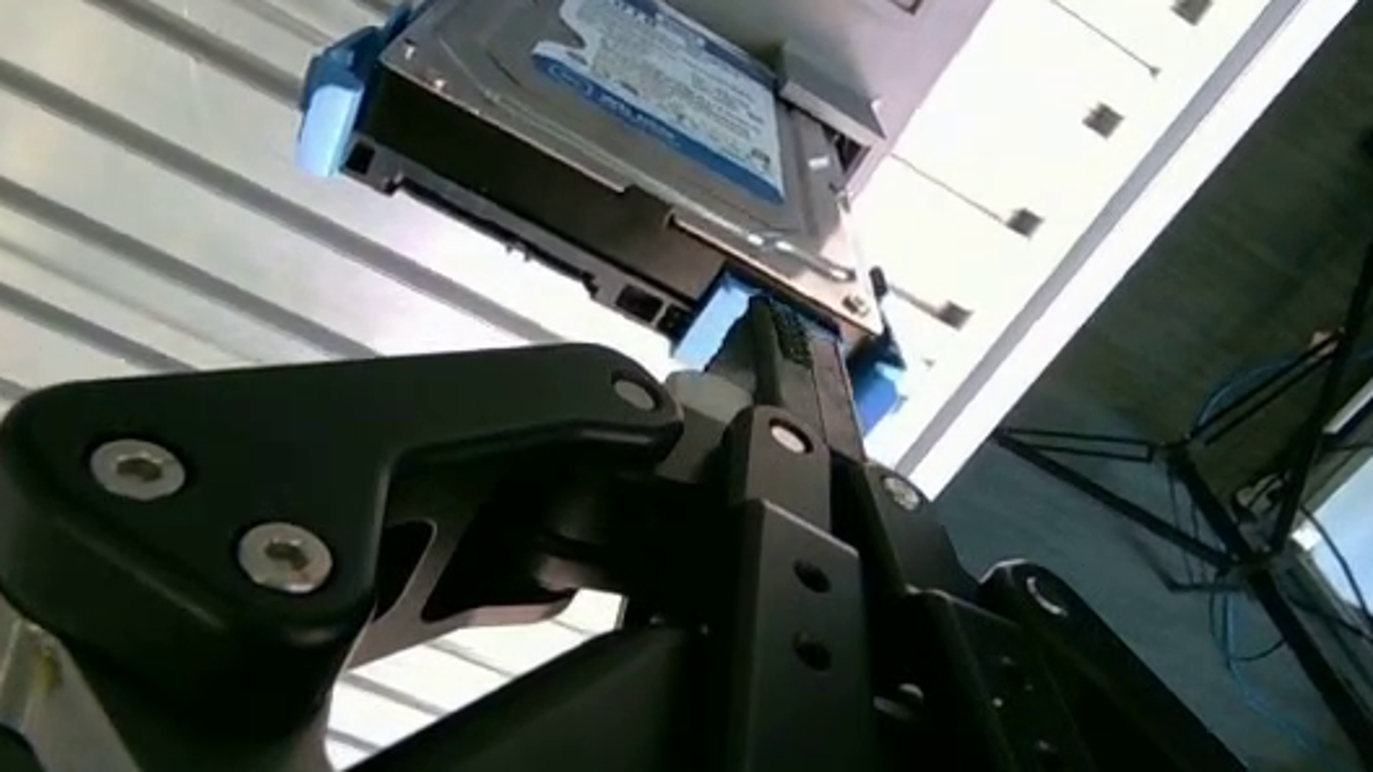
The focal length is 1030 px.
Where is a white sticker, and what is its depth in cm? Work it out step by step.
Location: (646, 63)
Edges: (559, 14), (778, 139)
Apparent size = sqrt((778 - 559)**2 + (139 - 14)**2) = 252 px
Physical size ~ 5.7 cm
Depth = focal length * physical size / apparent size = 1030 * 5.7 / 252 = 23.3 cm
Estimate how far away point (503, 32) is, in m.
0.200
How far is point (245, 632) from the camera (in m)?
0.068
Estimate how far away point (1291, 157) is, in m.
1.151
